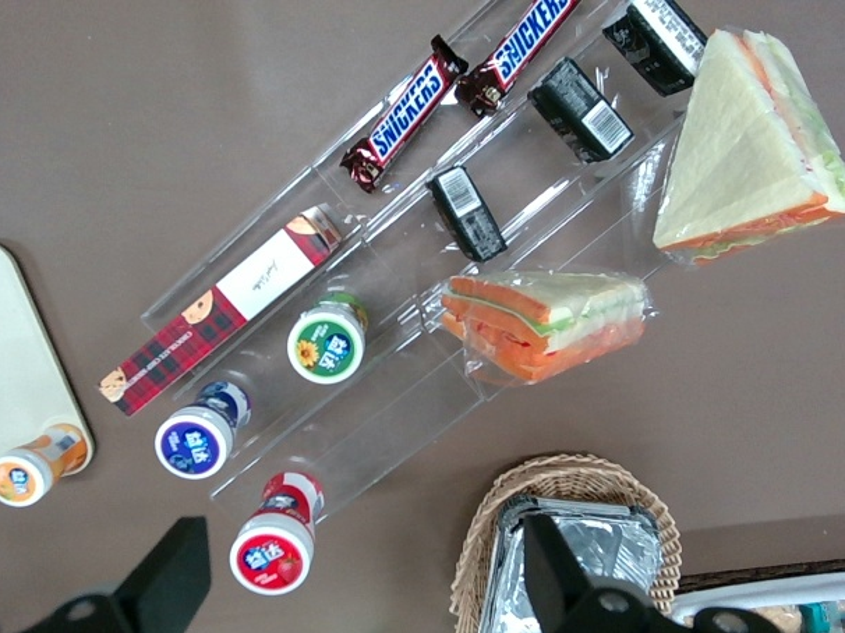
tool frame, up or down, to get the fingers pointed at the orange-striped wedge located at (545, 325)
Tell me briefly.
The gripper should go up.
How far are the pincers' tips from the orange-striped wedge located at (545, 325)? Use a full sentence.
The gap from the gripper tips to the orange-striped wedge located at (545, 325) is around 7.0 inches.
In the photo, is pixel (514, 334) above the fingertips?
Yes.
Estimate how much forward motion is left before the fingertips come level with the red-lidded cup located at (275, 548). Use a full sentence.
The forward offset of the red-lidded cup located at (275, 548) from the gripper's fingertips along the gripper's pointing direction is 8.6 inches.
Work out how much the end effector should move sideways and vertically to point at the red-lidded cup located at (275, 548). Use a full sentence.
The horizontal and vertical correction to target the red-lidded cup located at (275, 548) is 3.4 inches to the left and 5.2 inches down.
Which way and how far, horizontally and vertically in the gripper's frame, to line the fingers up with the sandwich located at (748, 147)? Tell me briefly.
You'd move 8.3 inches to the right and 5.6 inches up.
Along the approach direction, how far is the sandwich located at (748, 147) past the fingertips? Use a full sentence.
Only counting the approach direction, the sandwich located at (748, 147) is forward of the fingertip plane by 7.0 inches.
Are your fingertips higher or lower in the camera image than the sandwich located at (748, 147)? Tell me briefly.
The fingertips are lower in the camera image.
